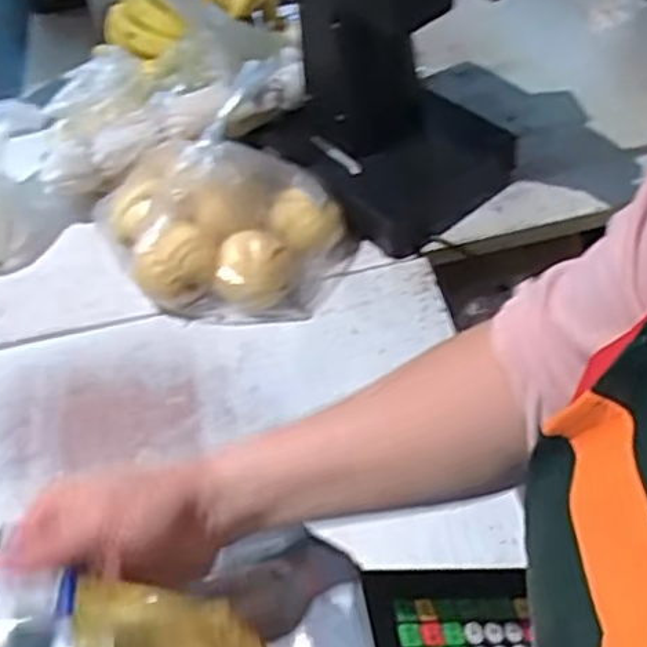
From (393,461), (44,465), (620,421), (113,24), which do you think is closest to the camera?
(620,421)

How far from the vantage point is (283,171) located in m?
0.90

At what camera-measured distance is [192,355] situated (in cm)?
87.0

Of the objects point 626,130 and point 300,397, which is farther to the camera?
point 626,130

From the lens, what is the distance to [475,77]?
3.661 ft

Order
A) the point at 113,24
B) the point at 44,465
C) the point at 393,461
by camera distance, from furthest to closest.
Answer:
the point at 113,24
the point at 44,465
the point at 393,461

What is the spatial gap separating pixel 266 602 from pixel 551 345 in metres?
0.27

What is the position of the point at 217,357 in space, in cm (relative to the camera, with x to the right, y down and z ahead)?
(-10.9, 3.5, 86.7)

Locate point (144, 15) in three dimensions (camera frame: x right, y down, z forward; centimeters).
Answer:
(-22.9, -39.6, 107.6)

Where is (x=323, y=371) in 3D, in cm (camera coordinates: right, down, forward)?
(0.1, 4.8, 83.7)

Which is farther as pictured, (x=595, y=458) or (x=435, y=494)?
(x=435, y=494)

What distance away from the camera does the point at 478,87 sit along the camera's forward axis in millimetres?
1093

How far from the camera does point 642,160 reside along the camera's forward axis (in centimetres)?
95.1

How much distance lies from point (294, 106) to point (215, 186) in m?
0.18

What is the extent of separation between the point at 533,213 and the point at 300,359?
32.2cm

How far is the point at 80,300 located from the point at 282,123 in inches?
11.81

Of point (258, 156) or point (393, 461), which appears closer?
point (393, 461)

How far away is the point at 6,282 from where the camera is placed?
981mm

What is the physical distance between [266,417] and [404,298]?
0.639 feet

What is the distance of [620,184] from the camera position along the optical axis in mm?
940

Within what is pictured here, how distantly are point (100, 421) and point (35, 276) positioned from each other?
8.78 inches

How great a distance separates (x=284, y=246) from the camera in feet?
2.90

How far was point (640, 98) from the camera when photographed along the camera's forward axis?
1047mm
